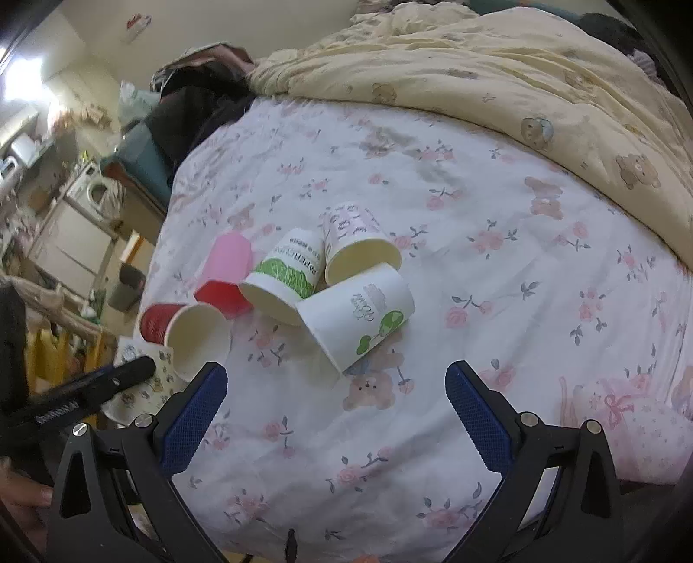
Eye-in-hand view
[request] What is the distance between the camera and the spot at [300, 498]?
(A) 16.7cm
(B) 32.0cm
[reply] (A)
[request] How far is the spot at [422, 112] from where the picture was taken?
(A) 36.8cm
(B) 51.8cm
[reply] (A)
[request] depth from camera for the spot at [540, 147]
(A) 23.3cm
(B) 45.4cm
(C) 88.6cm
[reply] (A)
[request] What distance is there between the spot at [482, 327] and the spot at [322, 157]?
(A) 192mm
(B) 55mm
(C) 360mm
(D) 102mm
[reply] (C)
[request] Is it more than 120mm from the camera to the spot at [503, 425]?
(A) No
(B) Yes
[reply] (A)
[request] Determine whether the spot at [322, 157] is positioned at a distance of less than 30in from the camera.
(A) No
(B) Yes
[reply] (B)
